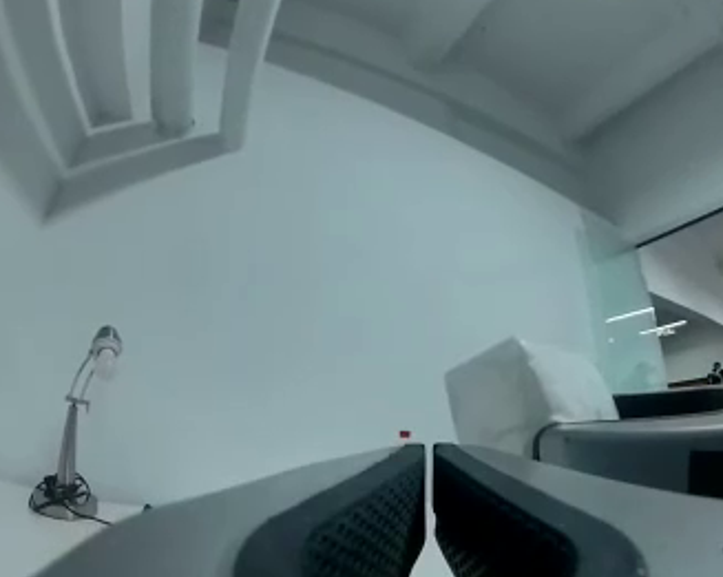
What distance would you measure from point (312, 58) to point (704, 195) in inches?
112.61

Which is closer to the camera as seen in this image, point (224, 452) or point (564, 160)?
point (224, 452)

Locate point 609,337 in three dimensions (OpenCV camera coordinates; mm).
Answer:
(1514, 313, 1694)

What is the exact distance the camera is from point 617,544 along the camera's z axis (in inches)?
1.66

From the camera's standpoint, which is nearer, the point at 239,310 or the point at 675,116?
the point at 239,310

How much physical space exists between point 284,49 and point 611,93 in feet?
8.497

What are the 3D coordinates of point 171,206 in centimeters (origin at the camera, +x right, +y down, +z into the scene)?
(-60.5, -25.2, 100.3)

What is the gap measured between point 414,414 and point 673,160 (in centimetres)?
280.6

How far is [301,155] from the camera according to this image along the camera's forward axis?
1.245 meters

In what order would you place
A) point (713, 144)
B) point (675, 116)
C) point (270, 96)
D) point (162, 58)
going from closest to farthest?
point (162, 58) < point (270, 96) < point (713, 144) < point (675, 116)

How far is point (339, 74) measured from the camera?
1681 mm

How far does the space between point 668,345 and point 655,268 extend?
1.984m

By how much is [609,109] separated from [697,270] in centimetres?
280.3

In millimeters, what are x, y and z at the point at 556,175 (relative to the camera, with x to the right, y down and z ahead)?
(1547, -931, 2315)

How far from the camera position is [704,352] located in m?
3.360

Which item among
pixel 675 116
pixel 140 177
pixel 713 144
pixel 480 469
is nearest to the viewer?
pixel 480 469

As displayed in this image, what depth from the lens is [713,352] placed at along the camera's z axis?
10.838ft

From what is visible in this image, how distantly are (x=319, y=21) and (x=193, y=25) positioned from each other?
140.9 centimetres

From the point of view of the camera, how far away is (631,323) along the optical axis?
183.6 centimetres

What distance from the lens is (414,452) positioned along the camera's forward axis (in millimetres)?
100

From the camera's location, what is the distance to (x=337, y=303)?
1114 millimetres

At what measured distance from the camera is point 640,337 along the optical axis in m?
1.839
